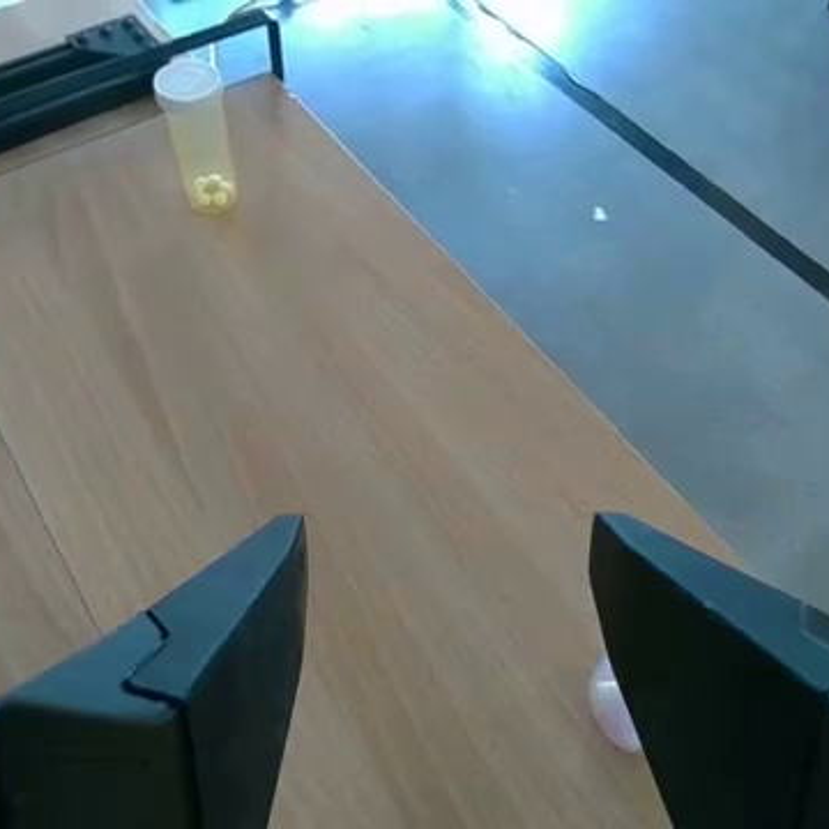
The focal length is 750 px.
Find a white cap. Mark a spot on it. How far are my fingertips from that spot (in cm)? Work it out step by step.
Where the fingertips would meet: at (461, 544), depth ≈ 10.9 cm
White cap: at (187, 79), depth ≈ 29.4 cm
Ahead = object depth - fingertip depth = 29.4 - 10.9 = 18.5 cm
Right of the fingertips ≈ -9.0 cm
Down from the fingertips ≈ -15.2 cm
Straight-line distance = √(ahead² + right² + down²) = √(18.5² + (-9.0)² + (-15.2)²) = 25.6 cm
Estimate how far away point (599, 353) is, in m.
1.54
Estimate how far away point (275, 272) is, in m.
0.33
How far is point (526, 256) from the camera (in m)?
1.67
